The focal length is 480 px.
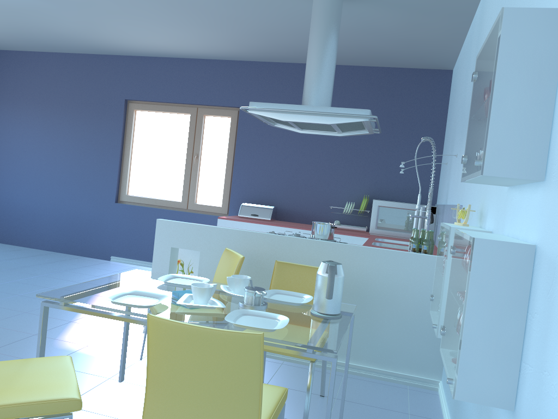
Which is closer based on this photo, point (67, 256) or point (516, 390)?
point (516, 390)

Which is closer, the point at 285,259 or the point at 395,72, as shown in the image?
the point at 285,259

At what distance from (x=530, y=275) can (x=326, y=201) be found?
399 cm

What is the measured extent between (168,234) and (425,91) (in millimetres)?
3150

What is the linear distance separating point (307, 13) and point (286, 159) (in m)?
1.85

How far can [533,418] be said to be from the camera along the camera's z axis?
1.14m

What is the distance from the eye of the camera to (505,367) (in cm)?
130

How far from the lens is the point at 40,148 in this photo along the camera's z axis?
615 centimetres

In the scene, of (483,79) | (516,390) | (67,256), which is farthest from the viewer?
(67,256)

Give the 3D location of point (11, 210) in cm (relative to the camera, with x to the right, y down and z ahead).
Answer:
(-347, 1, 627)

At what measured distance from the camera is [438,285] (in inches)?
82.3

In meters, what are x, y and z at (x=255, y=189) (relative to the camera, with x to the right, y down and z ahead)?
(-0.26, -0.22, 5.46)

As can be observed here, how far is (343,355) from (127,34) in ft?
12.6

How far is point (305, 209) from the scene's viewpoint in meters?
5.32

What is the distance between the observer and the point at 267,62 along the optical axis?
540 cm

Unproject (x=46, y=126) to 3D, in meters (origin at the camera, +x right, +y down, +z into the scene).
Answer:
(-2.95, -1.05, 6.12)

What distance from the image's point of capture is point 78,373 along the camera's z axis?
2586 mm

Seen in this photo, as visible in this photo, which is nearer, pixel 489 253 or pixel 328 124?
pixel 489 253

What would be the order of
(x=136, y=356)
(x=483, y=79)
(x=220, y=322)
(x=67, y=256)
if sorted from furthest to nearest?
(x=67, y=256) → (x=136, y=356) → (x=220, y=322) → (x=483, y=79)

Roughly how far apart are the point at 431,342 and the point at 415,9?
2.33 meters

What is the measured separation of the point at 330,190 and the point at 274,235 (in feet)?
7.31

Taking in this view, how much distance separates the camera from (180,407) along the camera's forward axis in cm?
140

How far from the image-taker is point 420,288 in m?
2.92
